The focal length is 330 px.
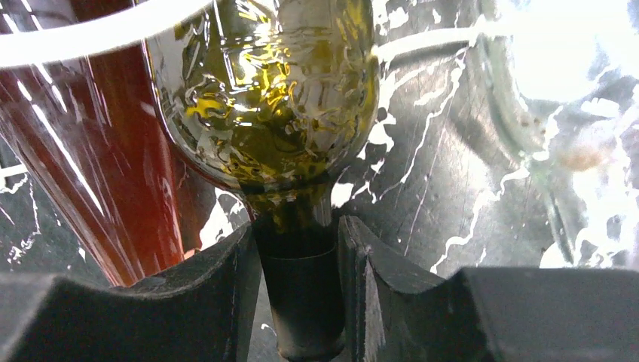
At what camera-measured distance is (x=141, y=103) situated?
13.7 centimetres

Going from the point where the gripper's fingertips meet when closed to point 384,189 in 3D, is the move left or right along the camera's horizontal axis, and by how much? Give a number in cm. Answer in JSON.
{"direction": "right", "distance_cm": 3.8}

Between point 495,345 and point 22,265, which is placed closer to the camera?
point 495,345

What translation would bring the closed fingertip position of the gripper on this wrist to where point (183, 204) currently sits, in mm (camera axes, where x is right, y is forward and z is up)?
(-69, 34, 6)

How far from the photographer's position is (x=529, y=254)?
14.0 cm

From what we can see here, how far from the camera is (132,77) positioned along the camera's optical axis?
0.133 m

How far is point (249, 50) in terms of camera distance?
0.087m

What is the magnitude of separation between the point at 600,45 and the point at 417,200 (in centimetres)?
8.9

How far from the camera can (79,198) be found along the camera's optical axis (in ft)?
0.445

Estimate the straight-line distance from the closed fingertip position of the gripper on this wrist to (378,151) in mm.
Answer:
48

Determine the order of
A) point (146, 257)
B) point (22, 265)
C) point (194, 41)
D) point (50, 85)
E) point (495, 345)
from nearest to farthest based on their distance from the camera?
1. point (495, 345)
2. point (194, 41)
3. point (50, 85)
4. point (146, 257)
5. point (22, 265)

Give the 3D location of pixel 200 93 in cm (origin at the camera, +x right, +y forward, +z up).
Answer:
(-3.4, 9.3, 2.6)

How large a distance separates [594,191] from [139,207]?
0.189 m

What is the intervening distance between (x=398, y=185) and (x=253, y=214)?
0.069 m

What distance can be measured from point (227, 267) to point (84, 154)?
90 mm

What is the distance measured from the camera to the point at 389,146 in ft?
0.485

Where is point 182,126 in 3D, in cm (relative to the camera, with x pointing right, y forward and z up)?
(-4.1, 9.8, 1.7)

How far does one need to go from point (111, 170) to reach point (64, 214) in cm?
3.3

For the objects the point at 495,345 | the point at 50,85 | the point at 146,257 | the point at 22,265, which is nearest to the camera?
the point at 495,345

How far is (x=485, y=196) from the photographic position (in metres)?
0.140

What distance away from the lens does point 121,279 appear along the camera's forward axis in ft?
0.480

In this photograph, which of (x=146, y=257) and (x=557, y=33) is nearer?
(x=557, y=33)

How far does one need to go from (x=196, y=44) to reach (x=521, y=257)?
14.9cm

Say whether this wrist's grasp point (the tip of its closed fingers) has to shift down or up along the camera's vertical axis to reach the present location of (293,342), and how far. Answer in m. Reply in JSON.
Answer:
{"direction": "down", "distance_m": 0.046}

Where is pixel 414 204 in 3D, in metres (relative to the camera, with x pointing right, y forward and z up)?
(0.043, 0.149, -0.009)

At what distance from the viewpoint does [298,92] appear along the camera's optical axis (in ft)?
0.300

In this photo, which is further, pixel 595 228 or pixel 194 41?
pixel 595 228
